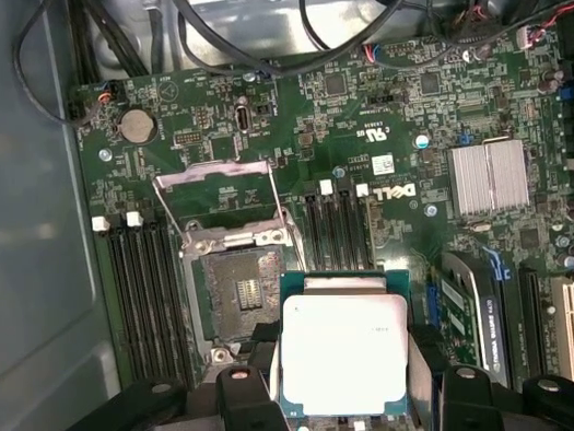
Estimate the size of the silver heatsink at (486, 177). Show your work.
Actual size ≈ 4.7 cm
Edge pixels: (452, 182), (526, 172)
Size in pixels = √((526 − 452)² + (182 − 172)²) = 75 px
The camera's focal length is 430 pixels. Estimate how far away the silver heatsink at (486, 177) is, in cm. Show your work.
Depth = focal length × actual size / size in pixels = 430 × 4.7 / 75 = 26.9 cm
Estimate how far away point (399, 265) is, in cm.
27.8
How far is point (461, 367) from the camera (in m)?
0.110
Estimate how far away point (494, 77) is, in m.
0.272
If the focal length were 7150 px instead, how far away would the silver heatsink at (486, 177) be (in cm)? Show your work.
Depth = focal length × actual size / size in pixels = 7150 × 4.7 / 75 = 448.1 cm
